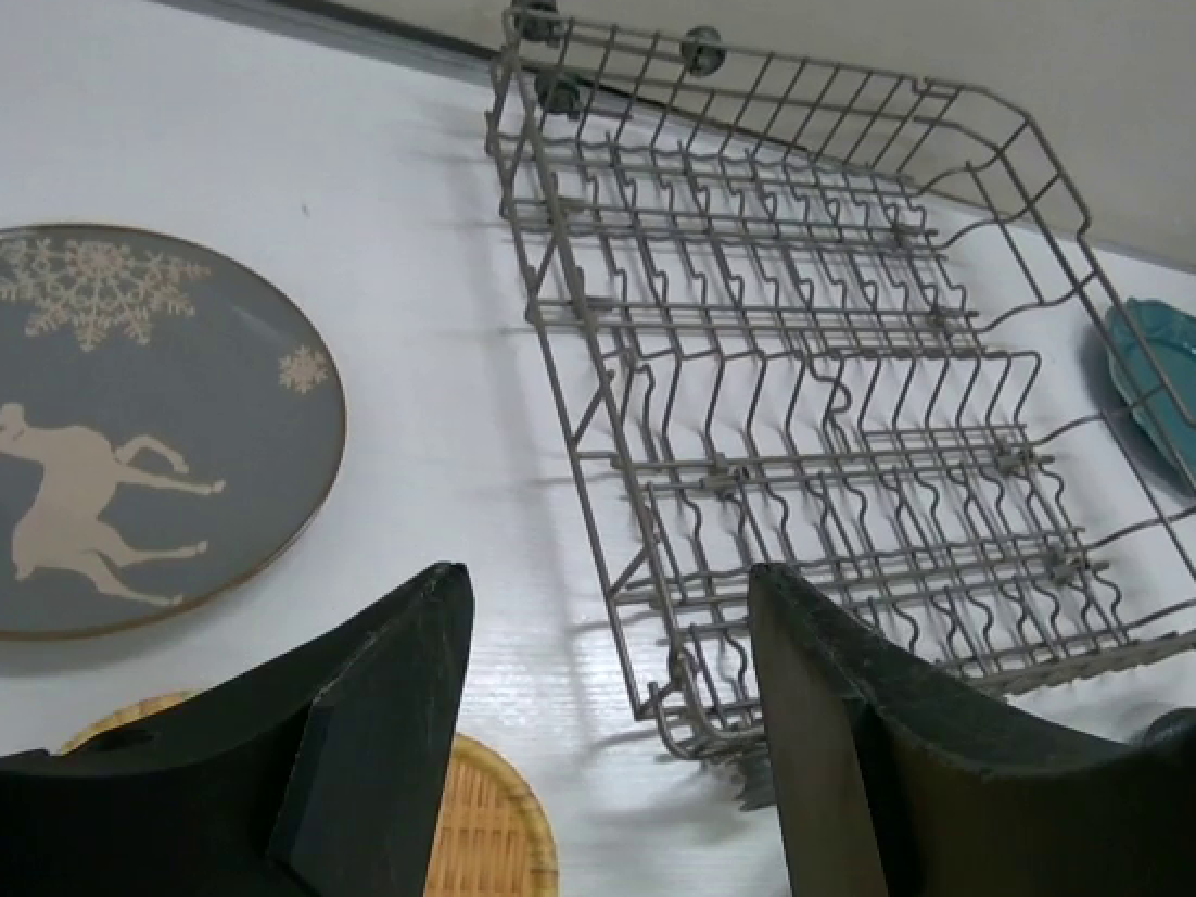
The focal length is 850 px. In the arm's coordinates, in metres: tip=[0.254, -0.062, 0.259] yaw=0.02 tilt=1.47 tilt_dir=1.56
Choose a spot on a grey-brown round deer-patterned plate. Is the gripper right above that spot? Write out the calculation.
Grey-brown round deer-patterned plate: at (144, 400)
Spot straight below the gripper: (417, 837)
Offset right in the picture ≈ -0.152 m
Offset up in the picture ≈ 0.177 m
Picture right, in the arm's axes = (cos(yaw), sin(yaw)) = (cos(0.02), sin(0.02)) = (1.000, 0.020)
Picture up, in the arm's axes = (-sin(yaw), cos(yaw)) = (-0.020, 1.000)
Move = offset right × picture right + offset up × picture up = -0.152 × (1.000, 0.020) + 0.177 × (-0.020, 1.000) = (-0.156, 0.174) m
Goal = tip + move = (0.254, -0.062) + (-0.156, 0.174) = (0.098, 0.112) m
Length of the move = √((-0.156)² + 0.174²) = 0.234 m
Lined up (within 0.02 m)? 0.234 ≥ 0.02, so no
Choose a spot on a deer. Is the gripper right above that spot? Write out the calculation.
Deer: at (61, 535)
Spot straight below the gripper: (417, 837)
Offset right in the picture ≈ -0.162 m
Offset up in the picture ≈ 0.103 m
Picture right, in the arm's axes = (cos(yaw), sin(yaw)) = (cos(0.02), sin(0.02)) = (1.000, 0.020)
Picture up, in the arm's axes = (-sin(yaw), cos(yaw)) = (-0.020, 1.000)
Move = offset right × picture right + offset up × picture up = -0.162 × (1.000, 0.020) + 0.103 × (-0.020, 1.000) = (-0.164, 0.100) m
Goal = tip + move = (0.254, -0.062) + (-0.164, 0.100) = (0.090, 0.038) m
Length of the move = √((-0.164)² + 0.100²) = 0.192 m
Lined up (within 0.02 m)? 0.192 ≥ 0.02, so no
